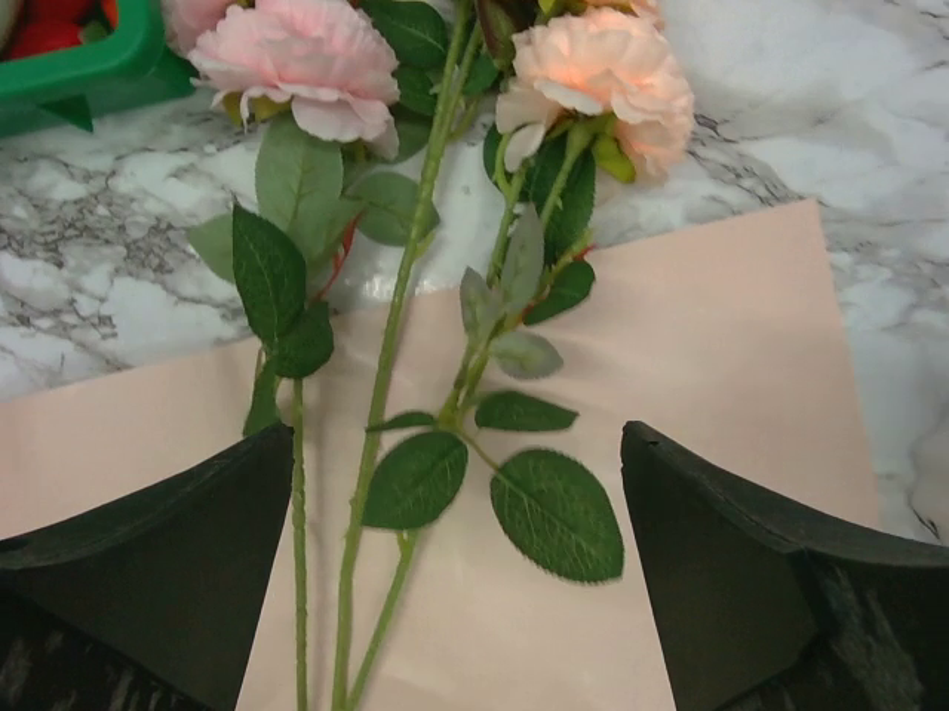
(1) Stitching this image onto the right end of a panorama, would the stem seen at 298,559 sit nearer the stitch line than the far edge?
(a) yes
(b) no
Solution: a
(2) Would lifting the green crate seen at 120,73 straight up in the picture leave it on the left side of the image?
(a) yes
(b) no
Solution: a
